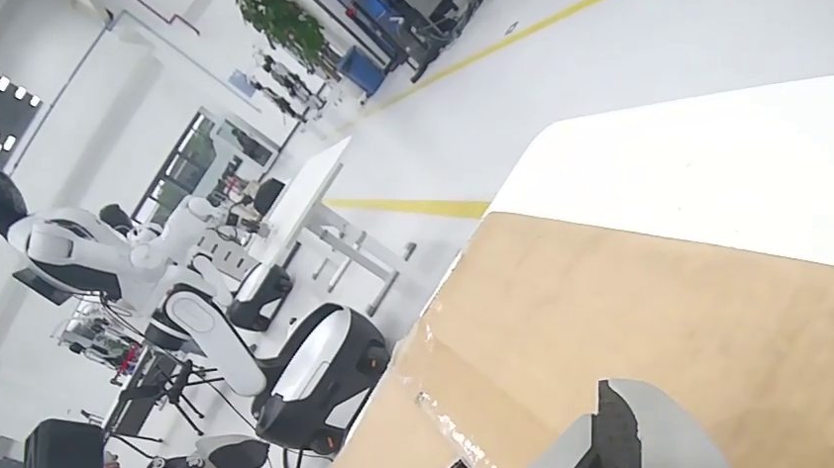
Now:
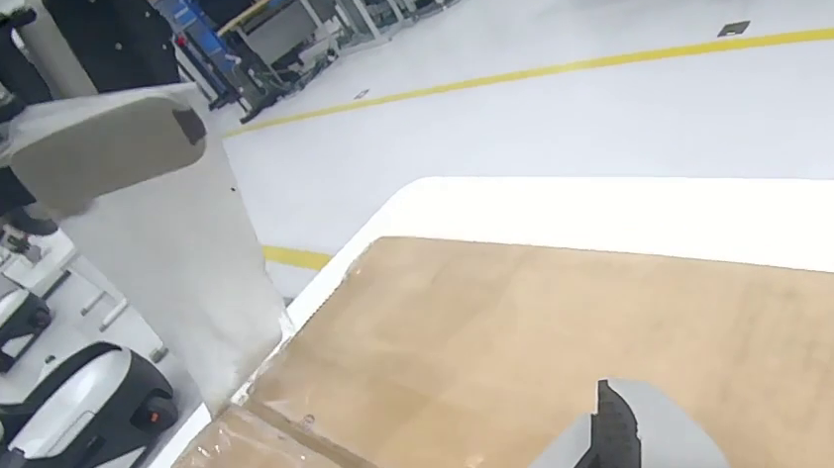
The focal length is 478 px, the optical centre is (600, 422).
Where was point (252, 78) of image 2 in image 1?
[415, 35]
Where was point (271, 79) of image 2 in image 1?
[432, 32]
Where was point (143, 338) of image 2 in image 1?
[360, 295]
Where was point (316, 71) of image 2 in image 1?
[469, 13]
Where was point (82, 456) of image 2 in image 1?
[325, 398]
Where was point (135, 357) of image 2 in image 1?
[353, 314]
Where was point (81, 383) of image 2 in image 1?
[317, 339]
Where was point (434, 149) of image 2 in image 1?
[579, 76]
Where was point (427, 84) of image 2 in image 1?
[568, 4]
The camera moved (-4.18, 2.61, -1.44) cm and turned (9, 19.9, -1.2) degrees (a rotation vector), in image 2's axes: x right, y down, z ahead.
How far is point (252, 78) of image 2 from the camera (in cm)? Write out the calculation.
Same point in image 1: (415, 35)
Lens distortion: too large to triangulate
Estimated depth ≈ 414.1 cm
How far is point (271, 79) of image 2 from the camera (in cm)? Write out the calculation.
Same point in image 1: (432, 32)
Lens distortion: too large to triangulate
Estimated depth ≈ 415.8 cm
